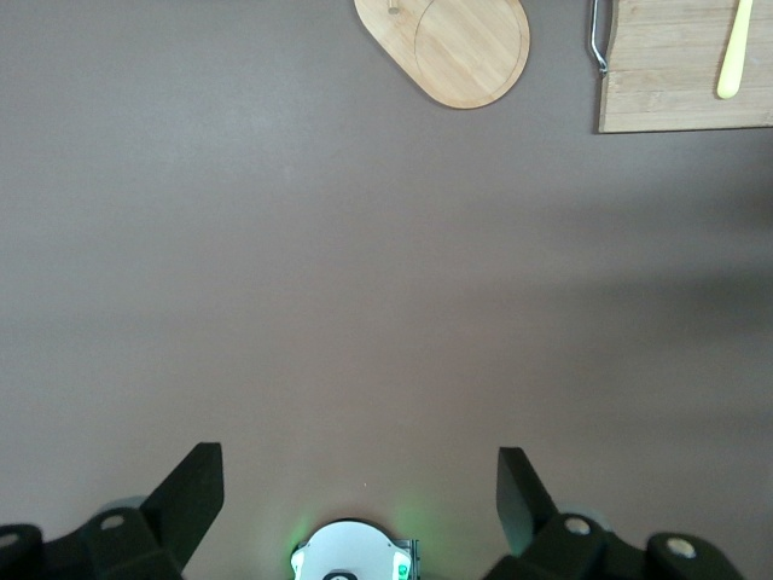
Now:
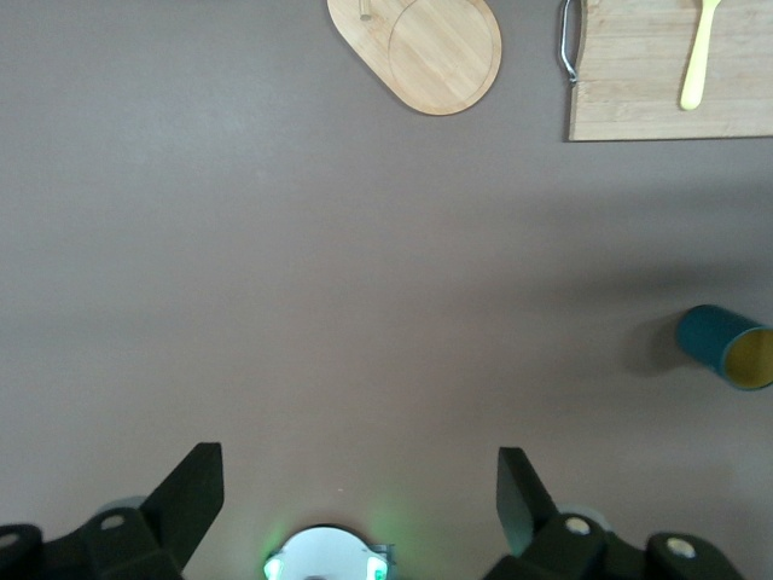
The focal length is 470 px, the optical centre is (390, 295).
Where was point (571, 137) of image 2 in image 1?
[601, 128]
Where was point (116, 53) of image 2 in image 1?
[148, 53]
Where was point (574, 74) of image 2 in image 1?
[604, 64]
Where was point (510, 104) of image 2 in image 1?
[538, 96]
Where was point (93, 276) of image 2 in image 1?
[125, 271]
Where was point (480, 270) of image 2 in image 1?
[506, 265]
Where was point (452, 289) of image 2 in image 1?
[478, 284]
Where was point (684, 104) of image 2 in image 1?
[720, 93]
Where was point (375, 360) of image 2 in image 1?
[400, 355]
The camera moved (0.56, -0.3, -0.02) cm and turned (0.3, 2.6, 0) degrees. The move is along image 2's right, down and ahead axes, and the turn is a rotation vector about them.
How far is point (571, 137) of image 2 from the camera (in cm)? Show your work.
Match in image 1: (601, 128)
Lens distortion: small
Corrected for the turn = (601, 128) rotated by (-0.3, -2.6, 0) degrees = (576, 134)
Parallax in x = 576 - 571 = 5 px, too small to triangulate
Depth by eye ~ 55.4 cm
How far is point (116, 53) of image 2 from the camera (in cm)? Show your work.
Match in image 1: (148, 53)
Lens distortion: small
Corrected for the turn = (148, 53) rotated by (-0.3, -2.6, 0) degrees = (121, 50)
Parallax in x = 121 - 116 = 5 px, too small to triangulate
Depth by eye ~ 54.0 cm
